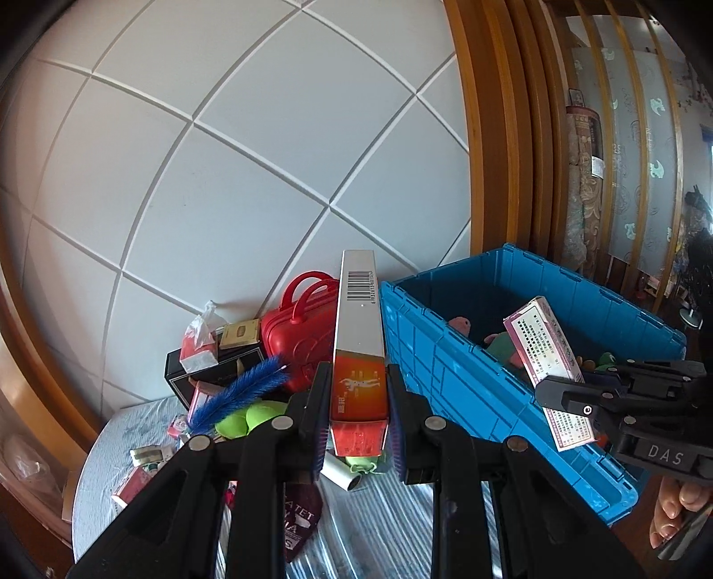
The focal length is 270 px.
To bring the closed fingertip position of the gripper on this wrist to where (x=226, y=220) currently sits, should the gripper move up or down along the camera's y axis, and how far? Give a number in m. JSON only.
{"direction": "up", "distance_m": 0.217}

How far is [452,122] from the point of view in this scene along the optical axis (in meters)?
0.612

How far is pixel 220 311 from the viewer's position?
624 mm

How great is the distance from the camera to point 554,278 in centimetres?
48.9

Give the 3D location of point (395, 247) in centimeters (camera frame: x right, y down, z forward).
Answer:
(10.6, -14.9, 72.5)

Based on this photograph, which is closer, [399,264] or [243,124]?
[243,124]

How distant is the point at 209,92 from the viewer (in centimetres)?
39.4

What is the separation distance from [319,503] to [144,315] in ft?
1.950

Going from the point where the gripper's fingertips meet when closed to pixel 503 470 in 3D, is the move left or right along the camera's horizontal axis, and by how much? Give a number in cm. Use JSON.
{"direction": "right", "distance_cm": 4.1}

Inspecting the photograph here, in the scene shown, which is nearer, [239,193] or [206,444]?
[206,444]

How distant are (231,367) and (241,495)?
22.80 inches

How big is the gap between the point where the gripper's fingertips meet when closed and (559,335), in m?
0.123

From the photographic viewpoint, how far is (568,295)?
462 mm

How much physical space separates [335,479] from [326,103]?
0.775 m

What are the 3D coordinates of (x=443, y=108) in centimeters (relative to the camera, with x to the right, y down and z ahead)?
(23.8, -52.9, 58.5)

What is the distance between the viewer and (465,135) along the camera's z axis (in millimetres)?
642

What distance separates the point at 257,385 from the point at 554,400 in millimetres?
502

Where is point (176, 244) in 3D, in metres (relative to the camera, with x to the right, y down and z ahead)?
(-0.406, -0.133, 0.517)

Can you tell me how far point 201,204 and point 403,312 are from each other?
47.8cm

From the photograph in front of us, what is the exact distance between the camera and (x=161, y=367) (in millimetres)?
618

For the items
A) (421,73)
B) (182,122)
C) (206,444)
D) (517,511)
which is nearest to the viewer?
(517,511)

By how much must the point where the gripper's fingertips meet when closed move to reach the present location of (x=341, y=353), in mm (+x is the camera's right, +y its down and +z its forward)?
(-6, -12, -9)

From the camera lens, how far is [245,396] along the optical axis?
49.5 cm

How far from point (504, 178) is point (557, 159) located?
27.4 cm

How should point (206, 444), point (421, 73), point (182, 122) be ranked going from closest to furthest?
point (206, 444) → point (182, 122) → point (421, 73)

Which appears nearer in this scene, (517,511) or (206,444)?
(517,511)

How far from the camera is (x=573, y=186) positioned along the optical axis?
740 millimetres
